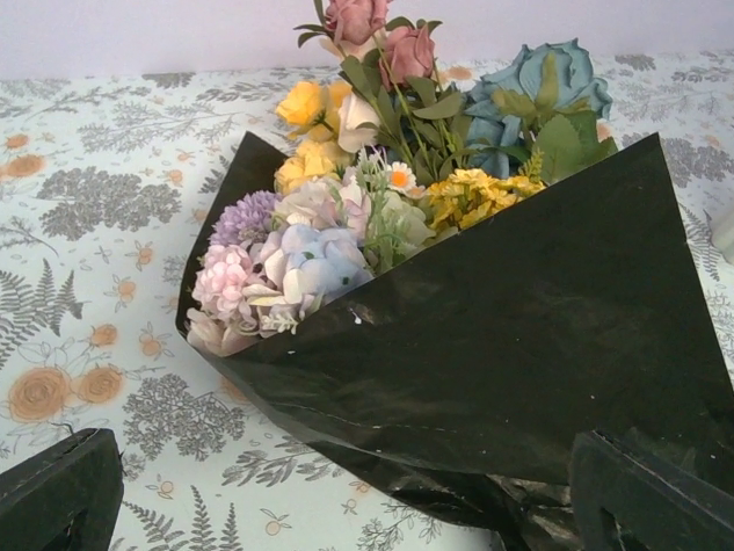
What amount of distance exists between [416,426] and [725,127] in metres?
0.612

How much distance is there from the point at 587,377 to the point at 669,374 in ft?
0.135

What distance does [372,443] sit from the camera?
0.258 metres

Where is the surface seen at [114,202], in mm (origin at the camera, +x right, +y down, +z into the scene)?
(-230, -66, 442)

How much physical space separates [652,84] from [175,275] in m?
0.640

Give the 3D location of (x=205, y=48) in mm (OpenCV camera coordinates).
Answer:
(-182, -255, 552)

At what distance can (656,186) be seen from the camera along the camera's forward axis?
19.5cm

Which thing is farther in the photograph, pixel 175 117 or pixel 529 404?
pixel 175 117

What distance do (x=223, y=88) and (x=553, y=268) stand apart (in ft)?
1.534

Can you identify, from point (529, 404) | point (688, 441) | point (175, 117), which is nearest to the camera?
point (529, 404)

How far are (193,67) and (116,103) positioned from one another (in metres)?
0.099

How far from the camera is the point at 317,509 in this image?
0.320 meters

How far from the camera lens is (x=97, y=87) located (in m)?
0.531

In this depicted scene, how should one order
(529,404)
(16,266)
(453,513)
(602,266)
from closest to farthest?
(602,266), (529,404), (453,513), (16,266)

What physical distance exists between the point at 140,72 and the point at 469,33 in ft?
1.287

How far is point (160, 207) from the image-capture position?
446 mm

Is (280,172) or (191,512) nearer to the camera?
(191,512)

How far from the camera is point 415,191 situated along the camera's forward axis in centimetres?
32.7

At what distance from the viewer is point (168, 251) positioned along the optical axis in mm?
419

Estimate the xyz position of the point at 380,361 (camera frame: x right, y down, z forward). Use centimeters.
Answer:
(0.6, 3.9, 22.7)

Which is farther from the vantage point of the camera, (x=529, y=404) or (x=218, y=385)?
(x=218, y=385)

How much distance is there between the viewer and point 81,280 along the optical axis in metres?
0.391

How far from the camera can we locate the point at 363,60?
372 mm
